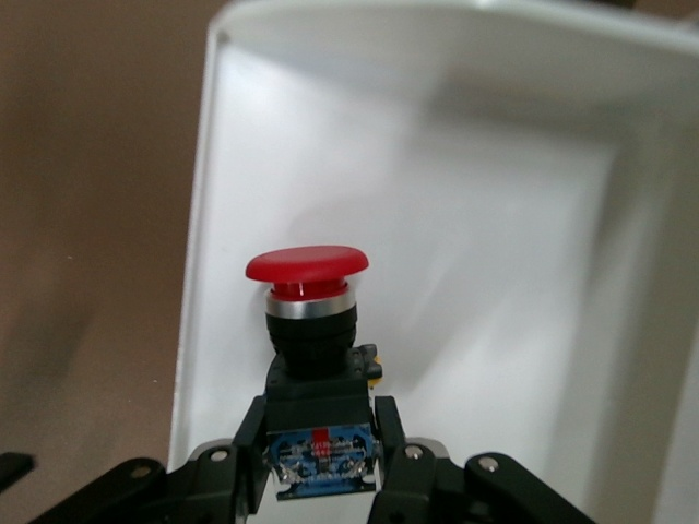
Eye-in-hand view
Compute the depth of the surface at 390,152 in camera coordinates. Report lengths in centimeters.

24.6 cm

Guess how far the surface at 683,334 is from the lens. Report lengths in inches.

8.9 in

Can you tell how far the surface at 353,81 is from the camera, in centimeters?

23.8 cm

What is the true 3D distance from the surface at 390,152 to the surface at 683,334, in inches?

7.4 in

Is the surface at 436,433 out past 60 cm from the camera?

No

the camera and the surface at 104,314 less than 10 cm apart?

No

